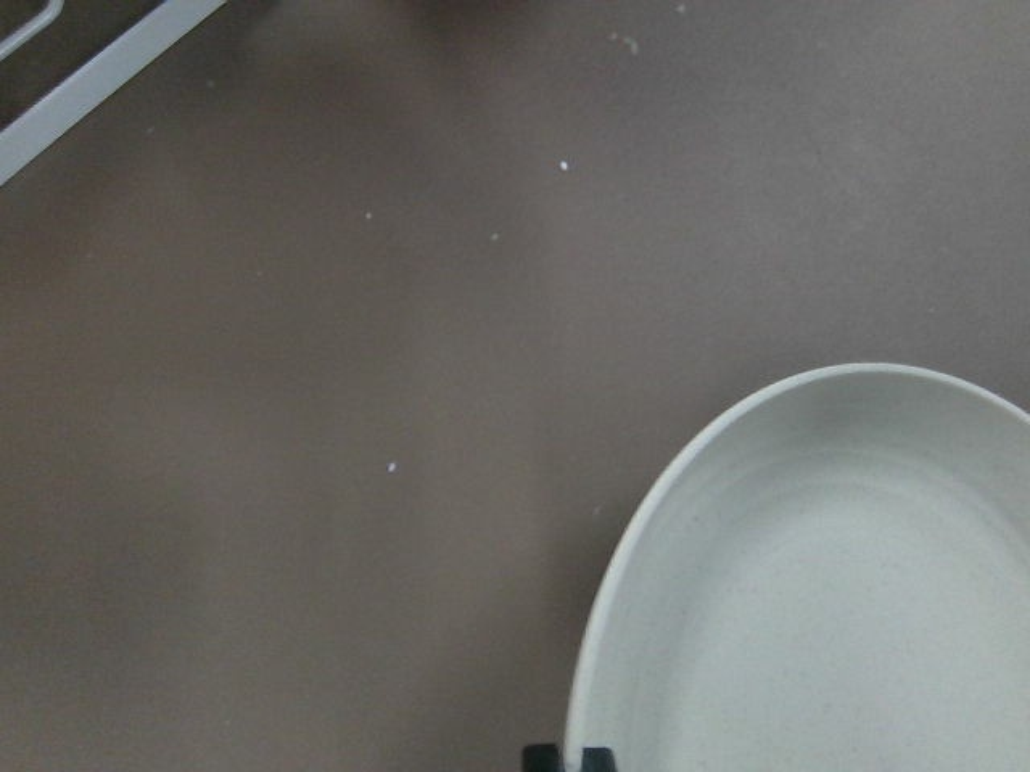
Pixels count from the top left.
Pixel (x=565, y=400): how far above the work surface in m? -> ~0.000 m
